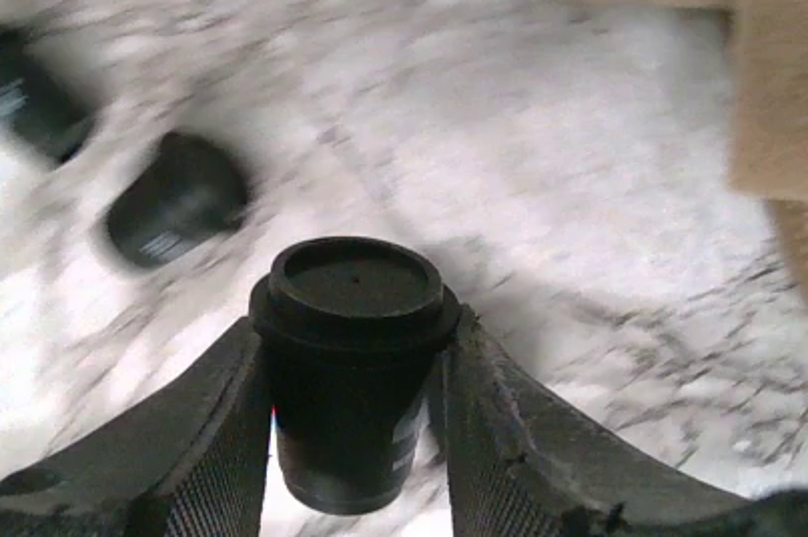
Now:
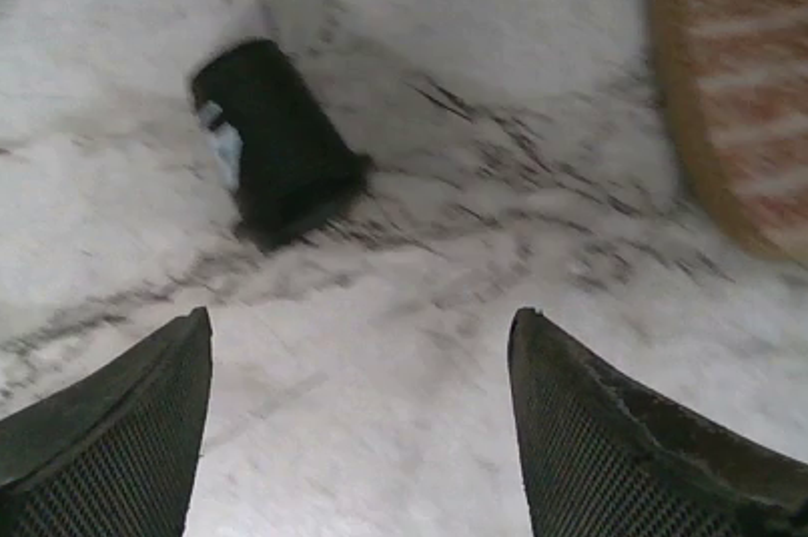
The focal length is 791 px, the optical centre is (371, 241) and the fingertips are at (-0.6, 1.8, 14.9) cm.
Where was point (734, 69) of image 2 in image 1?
out of view
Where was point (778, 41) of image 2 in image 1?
out of view
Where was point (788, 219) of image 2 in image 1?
out of view
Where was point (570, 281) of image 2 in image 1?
[736, 458]
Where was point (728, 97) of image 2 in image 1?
out of view
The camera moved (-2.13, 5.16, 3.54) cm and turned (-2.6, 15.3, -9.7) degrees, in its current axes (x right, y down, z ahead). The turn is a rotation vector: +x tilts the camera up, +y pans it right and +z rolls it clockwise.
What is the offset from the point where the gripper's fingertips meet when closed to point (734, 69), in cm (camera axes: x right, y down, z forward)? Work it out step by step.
Same point in image 1: out of view, so can't triangulate
Estimated depth ≈ 18.8 cm
Right of the camera = (x - centre x) * depth / focal length = (734 - 371) * 18.8 / 791 = 8.6 cm
Down from the camera = (y - centre y) * depth / focal length = (69 - 241) * 18.8 / 791 = -4.1 cm
Offset = (right, down, depth) - fingertips = (8.6, -4.1, 18.8) - (-0.6, 1.8, 14.9) = (9.2, -5.9, 3.9) cm
Between the fingers? no
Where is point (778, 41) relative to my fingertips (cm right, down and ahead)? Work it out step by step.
Same point in image 1: out of view, so can't triangulate
Estimated depth ≈ 18.5 cm
Right of the camera = (x - centre x) * depth / focal length = (778 - 371) * 18.5 / 791 = 9.5 cm
Down from the camera = (y - centre y) * depth / focal length = (41 - 241) * 18.5 / 791 = -4.7 cm
Offset = (right, down, depth) - fingertips = (9.5, -4.7, 18.5) - (-0.6, 1.8, 14.9) = (10.1, -6.5, 3.6) cm
Between the fingers? no
